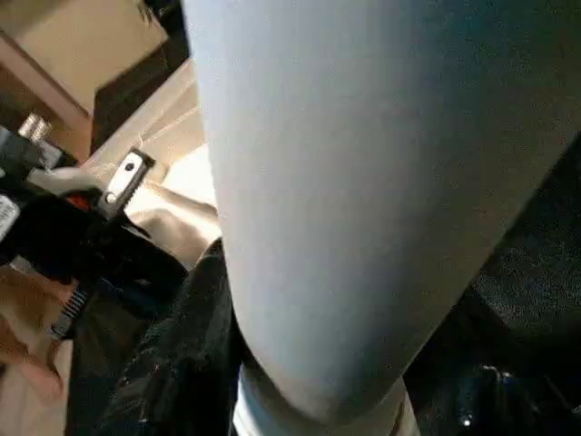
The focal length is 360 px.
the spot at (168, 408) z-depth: 2.2 inches
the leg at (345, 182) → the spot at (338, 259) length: 0.5 inches
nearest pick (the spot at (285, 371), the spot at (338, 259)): the spot at (338, 259)
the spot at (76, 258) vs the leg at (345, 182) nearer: the leg at (345, 182)
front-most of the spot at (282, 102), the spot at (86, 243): the spot at (282, 102)
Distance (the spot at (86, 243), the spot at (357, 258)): 8.0 inches
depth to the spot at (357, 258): 2.0 inches
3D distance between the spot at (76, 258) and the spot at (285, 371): 7.3 inches
